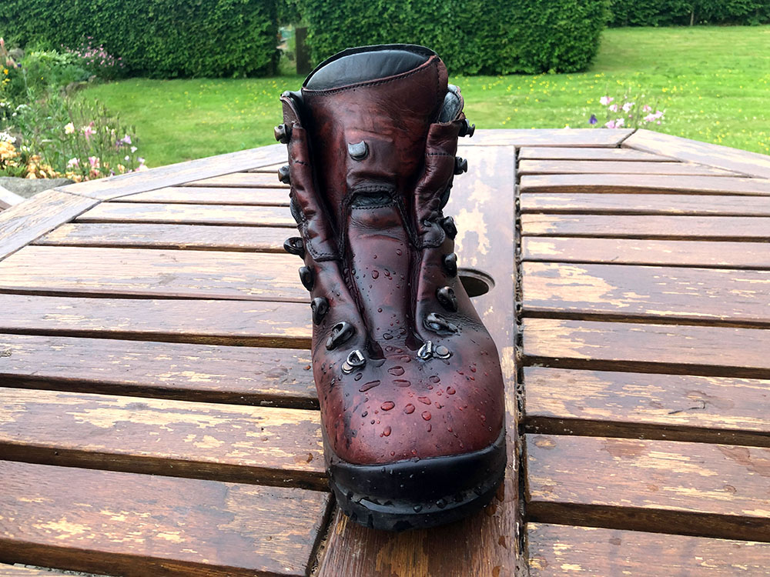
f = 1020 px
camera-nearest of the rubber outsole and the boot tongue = The rubber outsole.
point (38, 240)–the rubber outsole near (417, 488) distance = 57.4 cm.
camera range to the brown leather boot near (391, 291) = 64.8 cm.
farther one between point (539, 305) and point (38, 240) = Point (38, 240).
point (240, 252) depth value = 94.1 cm.
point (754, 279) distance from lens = 84.7 cm.
